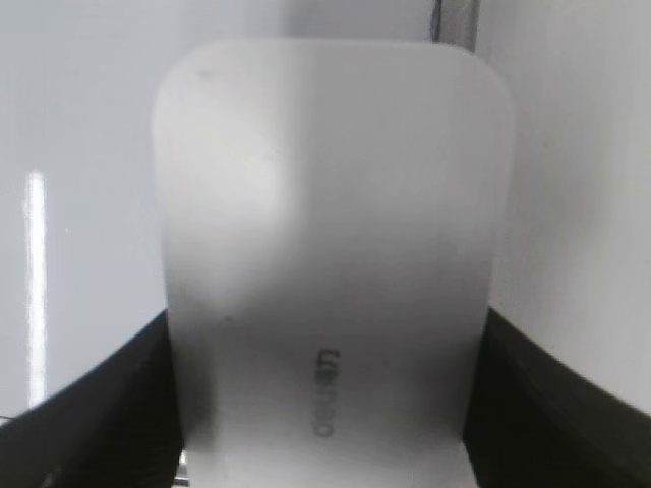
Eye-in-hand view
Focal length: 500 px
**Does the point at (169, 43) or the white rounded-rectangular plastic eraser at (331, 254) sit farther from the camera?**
the point at (169, 43)

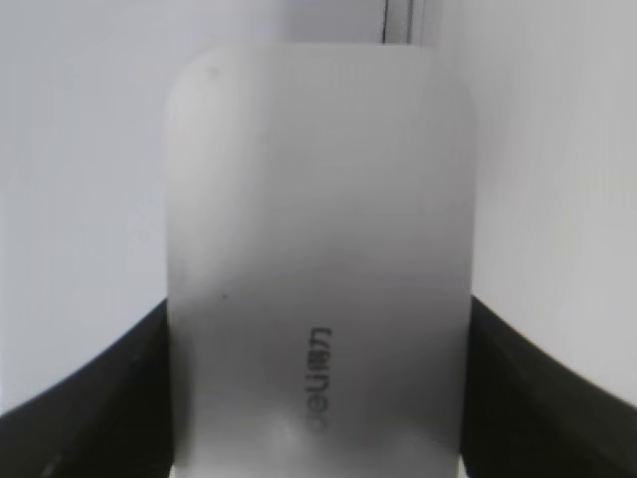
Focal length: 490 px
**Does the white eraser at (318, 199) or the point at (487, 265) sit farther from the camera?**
the point at (487, 265)

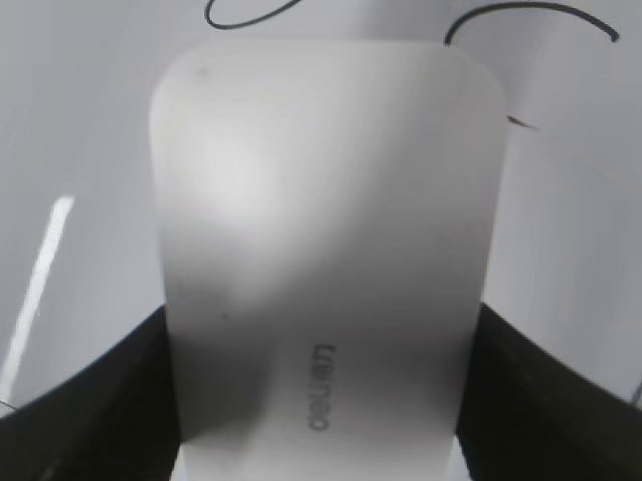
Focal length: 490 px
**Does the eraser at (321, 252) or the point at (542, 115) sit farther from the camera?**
the point at (542, 115)

